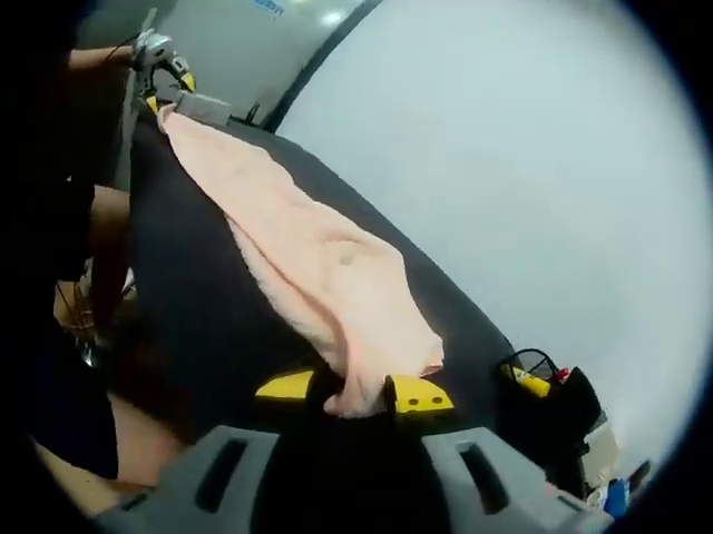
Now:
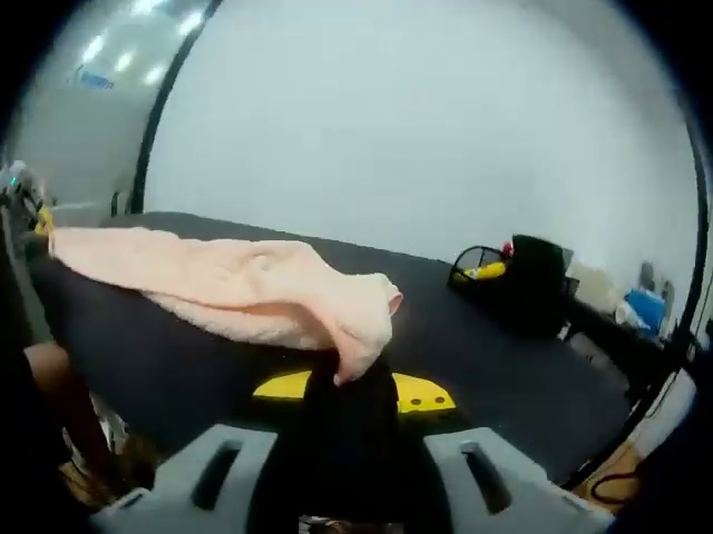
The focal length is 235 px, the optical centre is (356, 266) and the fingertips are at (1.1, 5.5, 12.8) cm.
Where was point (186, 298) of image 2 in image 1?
[258, 246]
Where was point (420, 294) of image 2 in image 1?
[465, 360]
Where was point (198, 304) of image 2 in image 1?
[265, 258]
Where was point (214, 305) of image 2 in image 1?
[278, 269]
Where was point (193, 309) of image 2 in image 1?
[258, 260]
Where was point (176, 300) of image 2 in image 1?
[248, 242]
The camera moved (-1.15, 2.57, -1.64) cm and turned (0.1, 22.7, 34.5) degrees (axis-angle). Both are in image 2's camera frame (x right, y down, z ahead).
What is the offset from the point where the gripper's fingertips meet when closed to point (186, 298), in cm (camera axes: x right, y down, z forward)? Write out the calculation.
In image 1: (258, 246)
Lens distortion: too large to triangulate
Depth by eye ≈ 16.5 cm
Right of the camera ≈ -14.9 cm
Down from the camera ≈ 2.8 cm
Offset = (right, down, depth) - fingertips = (-14.9, 2.8, 16.5) - (1.1, 5.5, 12.8) = (-16.0, -2.7, 3.7) cm
Between the fingers? no
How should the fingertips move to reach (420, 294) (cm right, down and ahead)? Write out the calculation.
In image 1: (465, 360)
Lens distortion: too large to triangulate
Depth by eye ≈ 35.4 cm
Right of the camera ≈ 9.9 cm
Down from the camera ≈ 4.3 cm
Offset = (right, down, depth) - fingertips = (9.9, 4.3, 35.4) - (1.1, 5.5, 12.8) = (8.8, -1.2, 22.6) cm
Between the fingers? no
